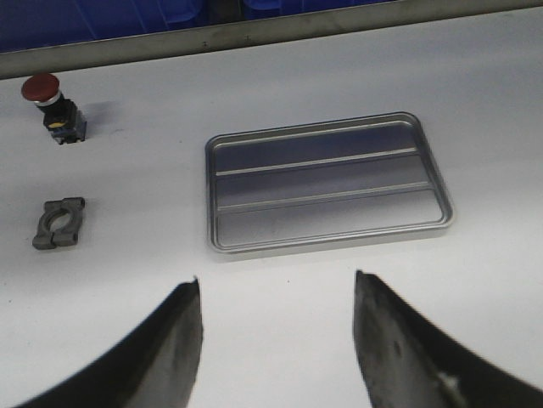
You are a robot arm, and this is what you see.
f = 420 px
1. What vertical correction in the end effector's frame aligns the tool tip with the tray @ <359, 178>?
2.5 inches down.
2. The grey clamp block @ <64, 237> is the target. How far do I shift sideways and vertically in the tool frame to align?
7.9 inches to the left, 4.3 inches down.
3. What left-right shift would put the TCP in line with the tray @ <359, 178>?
3.4 inches to the right.
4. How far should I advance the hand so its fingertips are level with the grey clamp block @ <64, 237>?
10.4 inches.
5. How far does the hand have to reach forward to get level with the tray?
12.1 inches.
